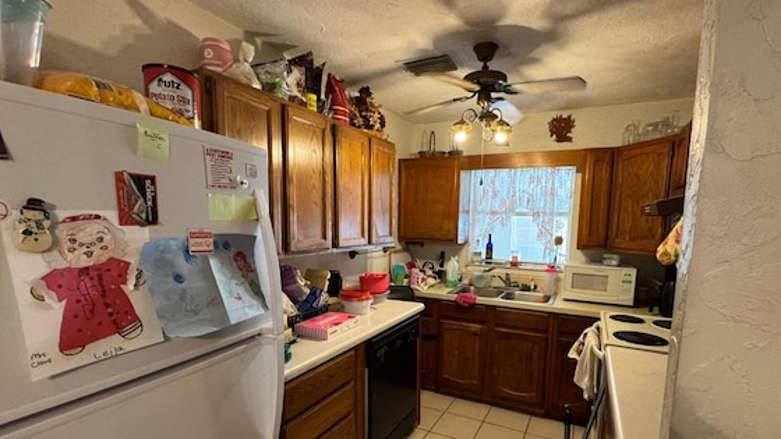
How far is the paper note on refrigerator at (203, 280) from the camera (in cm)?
92.9
